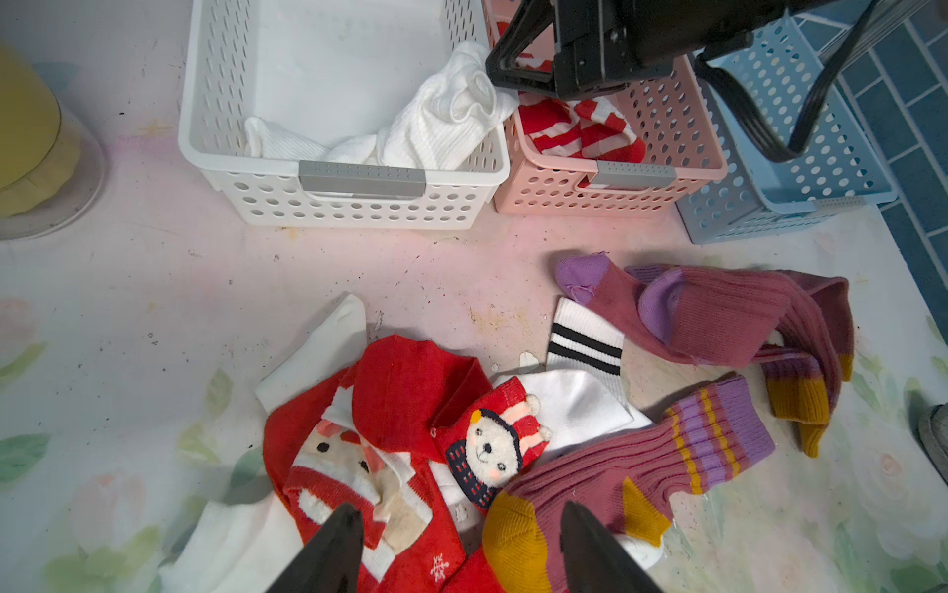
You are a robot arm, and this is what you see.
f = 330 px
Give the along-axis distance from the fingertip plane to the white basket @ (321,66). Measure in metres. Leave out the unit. 0.338
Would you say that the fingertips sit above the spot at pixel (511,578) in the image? yes
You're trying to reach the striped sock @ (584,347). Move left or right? right
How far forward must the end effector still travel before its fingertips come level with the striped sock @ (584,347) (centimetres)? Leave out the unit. 20.5
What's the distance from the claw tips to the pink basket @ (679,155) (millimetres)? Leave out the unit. 397
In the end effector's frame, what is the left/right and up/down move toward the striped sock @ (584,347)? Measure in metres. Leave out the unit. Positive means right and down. (0.114, 0.077)
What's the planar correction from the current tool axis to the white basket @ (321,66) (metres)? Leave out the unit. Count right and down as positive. (-0.141, -0.147)
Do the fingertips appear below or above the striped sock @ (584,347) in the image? below
